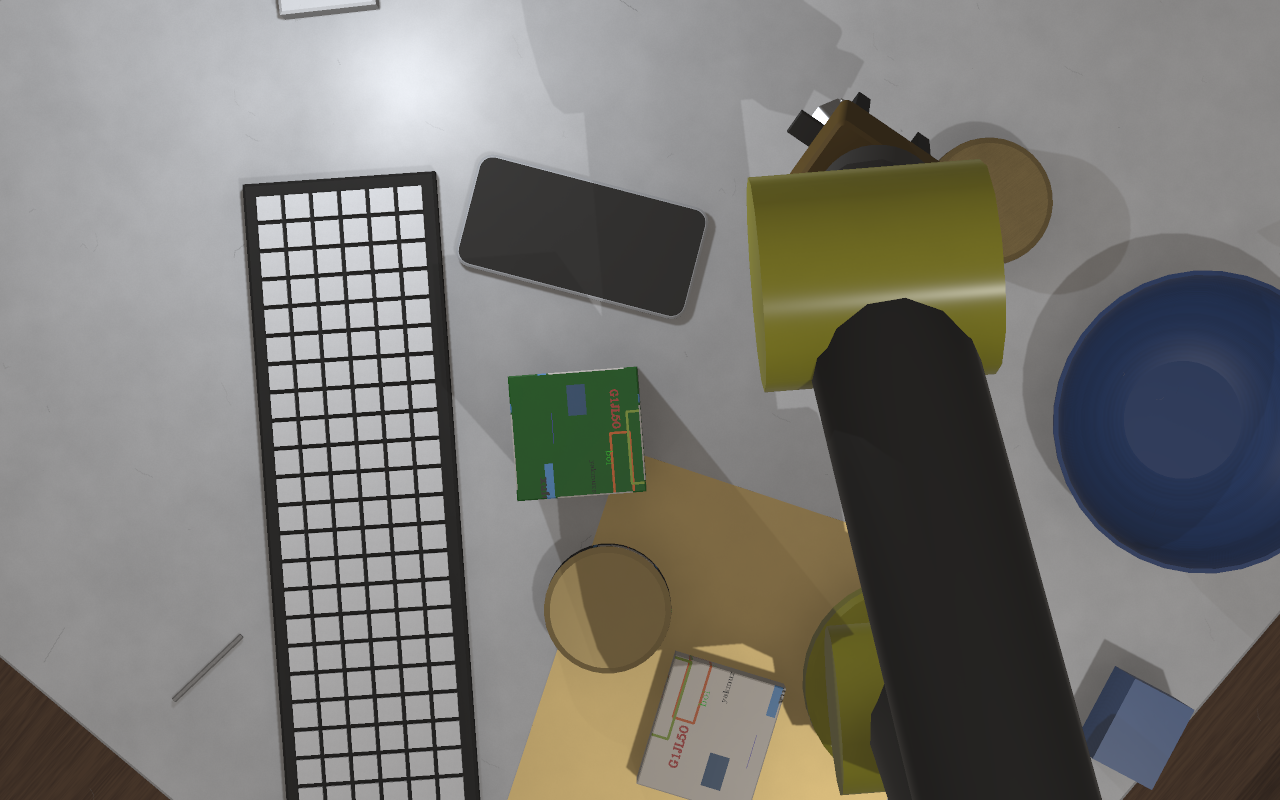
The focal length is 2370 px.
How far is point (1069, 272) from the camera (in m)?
1.605
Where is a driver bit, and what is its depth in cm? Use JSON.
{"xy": [207, 668], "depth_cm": 160.6}
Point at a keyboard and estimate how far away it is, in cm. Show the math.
Position in the image: (361, 488)
Opposite edges: (265, 498), (457, 485)
Apparent span = √((457 - 265)² + (498 - 485)²) = 192 px
Real span ≈ 13.0 cm
Distance = focal length × real span / apparent span = 2370 × 13.0 / 192 = 160.5 cm
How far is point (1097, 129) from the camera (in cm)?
160.4
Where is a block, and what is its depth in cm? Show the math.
Position in the image: (1134, 727)
Opposite edges: (1111, 768), (1155, 687)
Apparent span = √((1155 - 1111)² + (768 - 687)²) = 92 px
Real span ≈ 6.0 cm
Distance = focal length × real span / apparent span = 2370 × 6.0 / 92 = 154.6 cm
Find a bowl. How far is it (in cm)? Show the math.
Position in the image: (1178, 422)
Opposite edges: (1166, 275), (1166, 568)
Apparent span = 568 - 275 = 293 px
Real span ≈ 19.2 cm
Distance = focal length × real span / apparent span = 2370 × 19.2 / 293 = 155.3 cm
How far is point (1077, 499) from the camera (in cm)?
154.0
